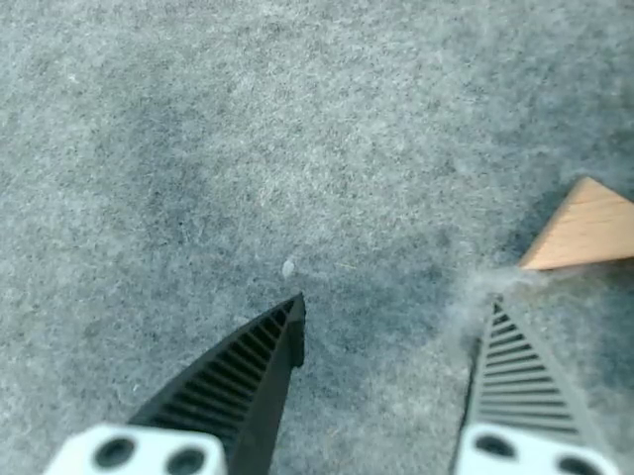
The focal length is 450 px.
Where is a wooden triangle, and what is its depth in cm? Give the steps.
Location: (590, 228)
Endpoints: (571, 192), (581, 263)
Size in the image = sqrt((581 - 571)**2 + (263 - 192)**2) = 72 px
Physical size ~ 2.0 cm
Distance = focal length * physical size / size in the image = 450 * 2.0 / 72 = 12.5 cm
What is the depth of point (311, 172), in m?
0.156
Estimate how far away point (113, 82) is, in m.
0.188
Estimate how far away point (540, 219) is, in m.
0.135
